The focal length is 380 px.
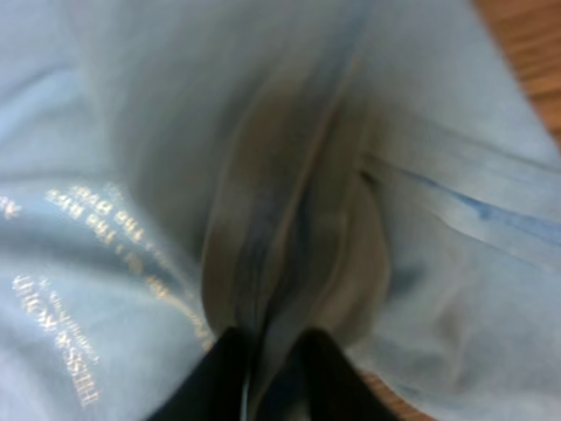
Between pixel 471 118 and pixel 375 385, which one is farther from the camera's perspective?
pixel 375 385

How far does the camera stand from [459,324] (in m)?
0.135

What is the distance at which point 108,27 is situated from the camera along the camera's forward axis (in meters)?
0.110

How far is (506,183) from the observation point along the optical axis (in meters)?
0.123

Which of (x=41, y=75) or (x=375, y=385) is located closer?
(x=41, y=75)

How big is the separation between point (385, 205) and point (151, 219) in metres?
0.078

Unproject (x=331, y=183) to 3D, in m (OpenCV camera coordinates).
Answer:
(0.016, -0.009, 0.122)

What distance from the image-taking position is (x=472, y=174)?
12.2cm

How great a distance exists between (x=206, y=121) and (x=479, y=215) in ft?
0.311

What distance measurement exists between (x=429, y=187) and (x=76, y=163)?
116mm

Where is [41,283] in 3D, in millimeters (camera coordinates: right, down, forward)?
(-87, 27, 135)

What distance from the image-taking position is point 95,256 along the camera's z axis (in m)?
0.132

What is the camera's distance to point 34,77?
0.115 m

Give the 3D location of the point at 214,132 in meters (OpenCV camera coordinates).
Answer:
(-0.021, -0.025, 0.121)

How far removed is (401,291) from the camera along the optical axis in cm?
13.1

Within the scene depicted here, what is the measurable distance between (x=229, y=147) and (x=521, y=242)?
0.338 feet

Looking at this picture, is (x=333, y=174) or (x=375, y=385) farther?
(x=375, y=385)

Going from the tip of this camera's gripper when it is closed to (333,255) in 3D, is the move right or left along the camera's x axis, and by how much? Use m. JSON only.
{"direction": "right", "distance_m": 0.019}

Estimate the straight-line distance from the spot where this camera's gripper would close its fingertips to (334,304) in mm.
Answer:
39

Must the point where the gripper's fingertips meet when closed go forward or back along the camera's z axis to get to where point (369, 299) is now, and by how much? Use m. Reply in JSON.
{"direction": "forward", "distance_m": 0.035}

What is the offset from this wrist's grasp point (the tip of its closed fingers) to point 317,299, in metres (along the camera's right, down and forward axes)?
(0.014, -0.004, 0.033)

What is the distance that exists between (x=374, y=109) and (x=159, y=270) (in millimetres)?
90

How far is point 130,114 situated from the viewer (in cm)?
11.8

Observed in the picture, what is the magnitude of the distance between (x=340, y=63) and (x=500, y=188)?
0.066 meters

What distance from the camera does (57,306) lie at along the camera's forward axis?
138 mm
